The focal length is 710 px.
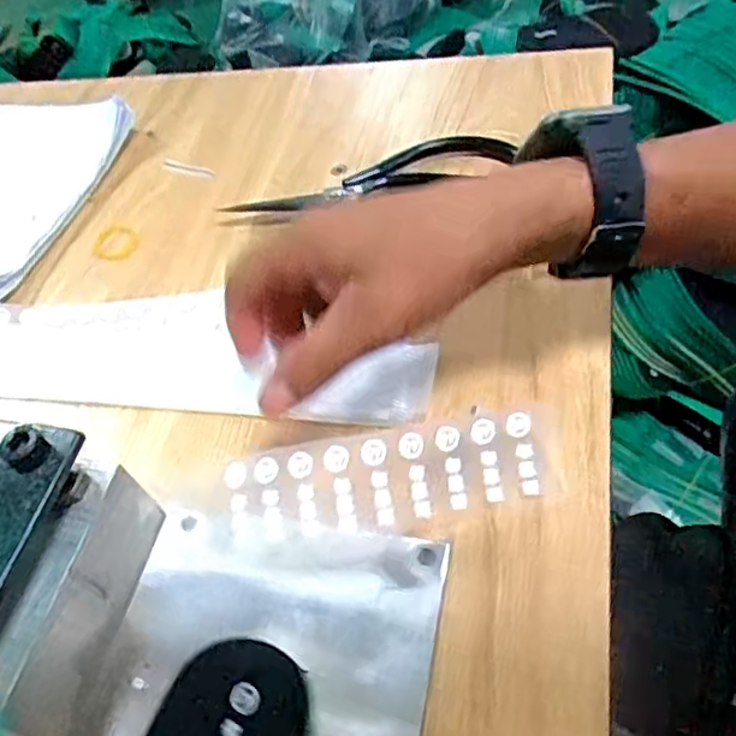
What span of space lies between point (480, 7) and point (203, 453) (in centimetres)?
238.3

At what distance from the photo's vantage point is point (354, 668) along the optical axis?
0.920 feet

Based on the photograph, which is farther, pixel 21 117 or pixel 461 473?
pixel 21 117

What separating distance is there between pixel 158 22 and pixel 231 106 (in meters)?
2.016

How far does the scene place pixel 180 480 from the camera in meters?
0.355

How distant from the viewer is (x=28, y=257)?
0.467 meters

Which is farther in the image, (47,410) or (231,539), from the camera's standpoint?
(47,410)

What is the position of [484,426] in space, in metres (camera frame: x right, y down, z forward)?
(0.050, 0.025, 0.305)

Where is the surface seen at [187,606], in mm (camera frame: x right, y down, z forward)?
(-78, 102, 303)

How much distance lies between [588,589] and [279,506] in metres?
0.133

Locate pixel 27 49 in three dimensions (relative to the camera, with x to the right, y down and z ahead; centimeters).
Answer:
(-94.6, -88.2, 196.0)

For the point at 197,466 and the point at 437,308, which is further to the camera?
the point at 197,466

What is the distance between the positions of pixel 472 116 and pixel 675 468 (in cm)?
59.3

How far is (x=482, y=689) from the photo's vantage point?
0.864 feet

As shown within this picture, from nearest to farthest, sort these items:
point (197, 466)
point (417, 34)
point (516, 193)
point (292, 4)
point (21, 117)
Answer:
1. point (516, 193)
2. point (197, 466)
3. point (21, 117)
4. point (292, 4)
5. point (417, 34)

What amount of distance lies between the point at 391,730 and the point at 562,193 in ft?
0.693

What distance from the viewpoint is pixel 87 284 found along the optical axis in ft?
1.518

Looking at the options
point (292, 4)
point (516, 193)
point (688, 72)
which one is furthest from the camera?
point (292, 4)

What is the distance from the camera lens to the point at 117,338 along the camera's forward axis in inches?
16.58

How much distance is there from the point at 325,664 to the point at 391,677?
2.7cm

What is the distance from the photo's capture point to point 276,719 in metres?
0.270

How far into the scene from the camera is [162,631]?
0.985ft

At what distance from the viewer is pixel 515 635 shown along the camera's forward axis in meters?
0.274
